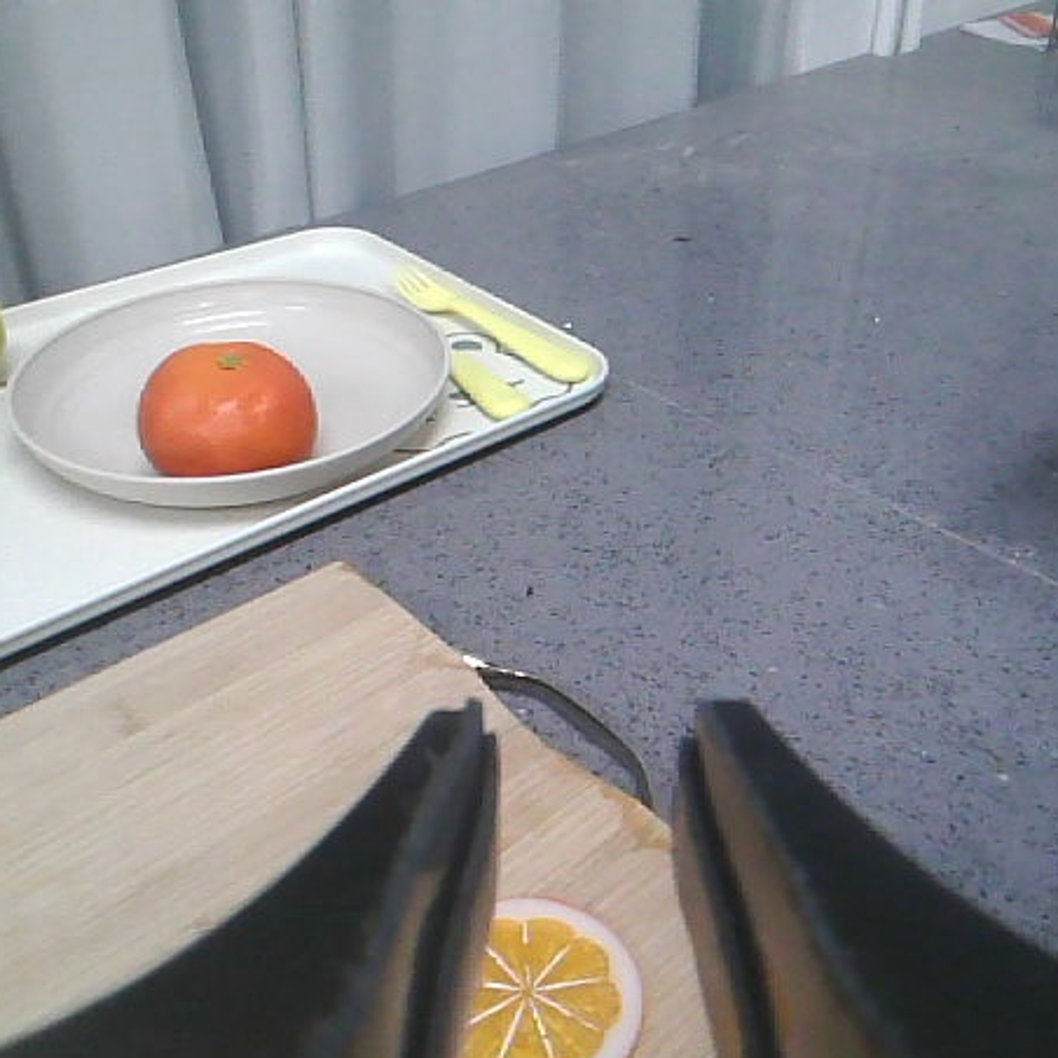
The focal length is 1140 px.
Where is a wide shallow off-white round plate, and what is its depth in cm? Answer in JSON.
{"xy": [375, 361], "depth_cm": 59.7}
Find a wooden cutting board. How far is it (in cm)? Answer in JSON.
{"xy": [31, 864], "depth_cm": 32.5}
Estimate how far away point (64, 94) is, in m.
0.647
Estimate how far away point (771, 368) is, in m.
0.609
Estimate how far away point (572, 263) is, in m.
0.722
